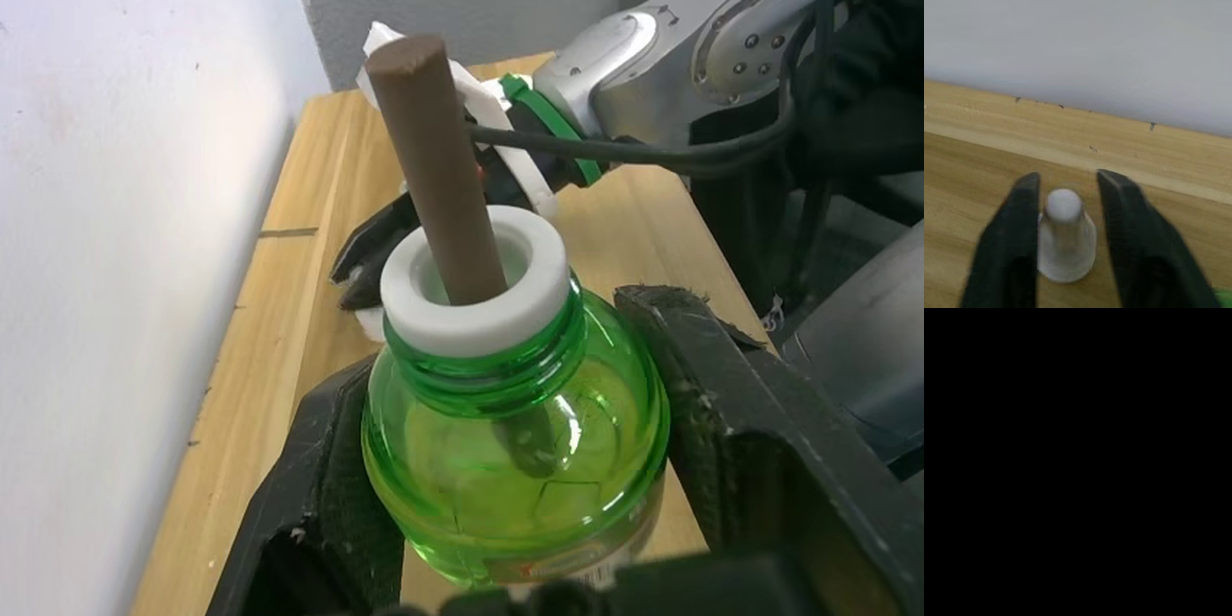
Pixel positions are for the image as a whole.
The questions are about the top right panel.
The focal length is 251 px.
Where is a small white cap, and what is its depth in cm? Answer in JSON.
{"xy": [1065, 205], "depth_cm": 8.8}
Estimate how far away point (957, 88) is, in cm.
19.9
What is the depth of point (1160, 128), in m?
0.166
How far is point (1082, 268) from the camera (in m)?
0.101
